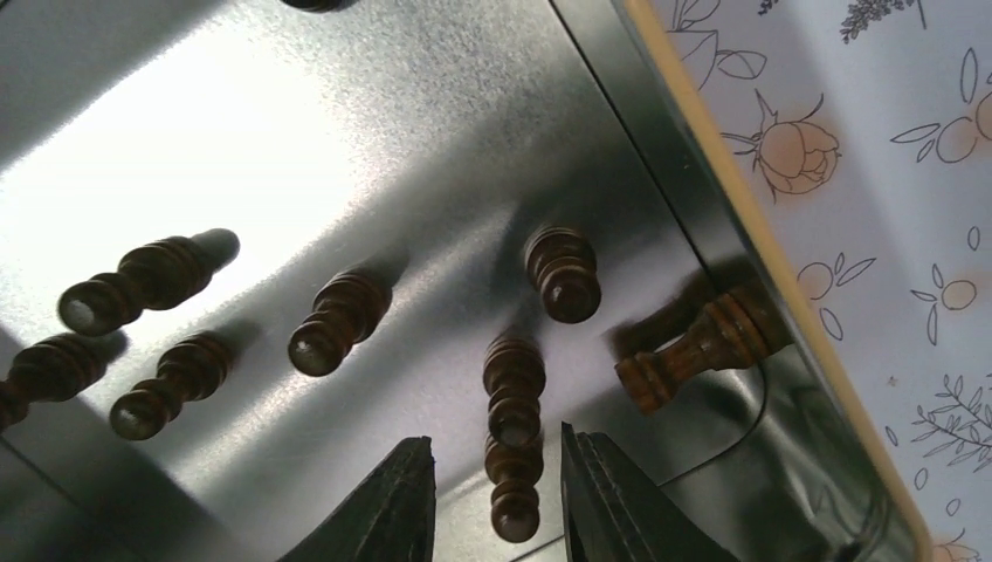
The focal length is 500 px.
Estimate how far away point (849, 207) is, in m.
0.118
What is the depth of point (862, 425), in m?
0.075
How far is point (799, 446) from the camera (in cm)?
12.1
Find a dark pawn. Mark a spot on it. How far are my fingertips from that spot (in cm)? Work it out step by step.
Where the fingertips would meet: pixel (508, 464), depth ≈ 9.5 cm
Dark pawn: pixel (166, 269), depth ≈ 11.2 cm
Forward = object depth - fingertip depth = 11.2 - 9.5 = 1.7 cm
Right of the fingertips ≈ -7.7 cm
Down from the fingertips ≈ -3.7 cm
Straight-line distance = sqrt(forward^2 + right^2 + down^2) = sqrt(1.7^2 + (-7.7)^2 + (-3.7)^2) = 8.7 cm
